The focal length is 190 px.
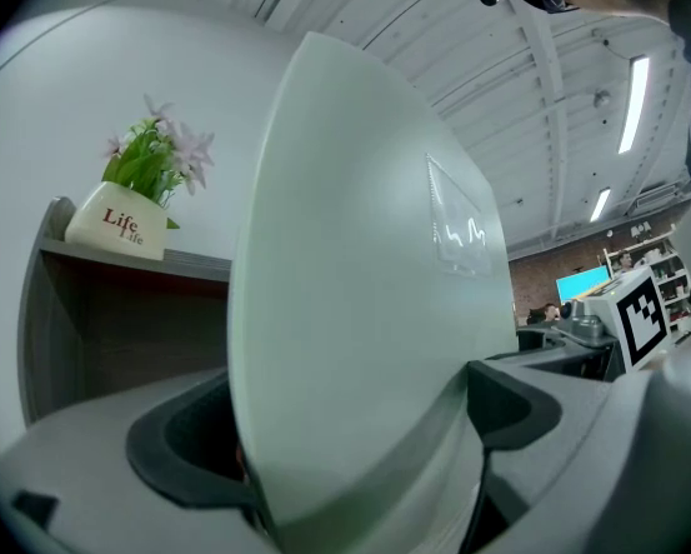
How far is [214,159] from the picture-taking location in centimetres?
31.7

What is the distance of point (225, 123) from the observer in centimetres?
34.7

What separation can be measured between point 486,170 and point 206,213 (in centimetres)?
299.6

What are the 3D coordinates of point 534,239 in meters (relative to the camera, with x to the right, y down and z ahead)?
(5.331, -1.091, 3.837)

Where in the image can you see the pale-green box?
(350, 337)

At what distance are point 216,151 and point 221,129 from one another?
3.27 inches

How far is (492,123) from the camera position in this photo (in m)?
1.282

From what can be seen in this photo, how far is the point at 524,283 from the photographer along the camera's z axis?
402.1 cm

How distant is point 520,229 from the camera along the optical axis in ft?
11.175

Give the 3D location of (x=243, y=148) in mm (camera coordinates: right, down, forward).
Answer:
(-243, -298, 365)

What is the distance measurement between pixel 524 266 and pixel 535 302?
1144mm

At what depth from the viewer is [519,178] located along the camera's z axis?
195.5 cm

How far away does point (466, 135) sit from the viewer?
1501 mm

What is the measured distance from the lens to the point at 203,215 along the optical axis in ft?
0.932

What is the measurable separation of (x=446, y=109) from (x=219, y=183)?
6.671 feet
